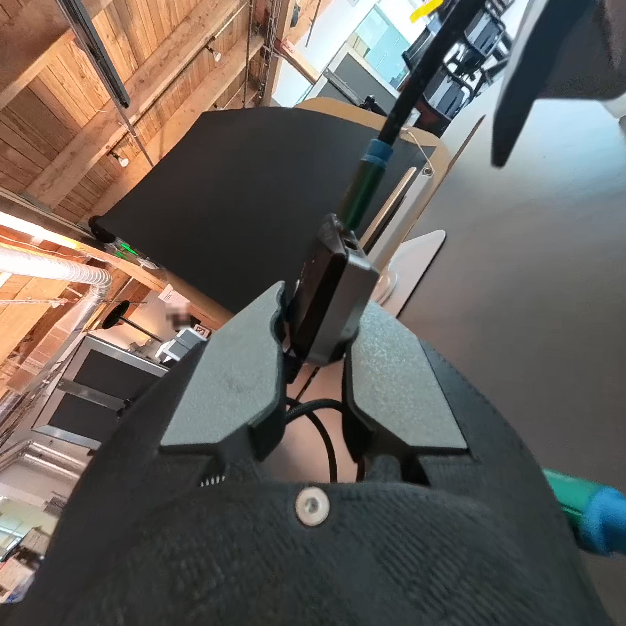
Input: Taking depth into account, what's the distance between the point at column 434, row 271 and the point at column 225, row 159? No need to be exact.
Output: They're about 13 inches apart.
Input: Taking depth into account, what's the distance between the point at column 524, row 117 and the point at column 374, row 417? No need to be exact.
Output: They're about 7 inches apart.
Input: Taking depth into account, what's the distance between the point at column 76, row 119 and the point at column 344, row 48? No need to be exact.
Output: They're about 153 inches apart.
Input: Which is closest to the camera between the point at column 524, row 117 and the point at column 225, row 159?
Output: The nearer one is the point at column 524, row 117.
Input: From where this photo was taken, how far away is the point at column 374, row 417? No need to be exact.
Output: 3 inches, roughly.
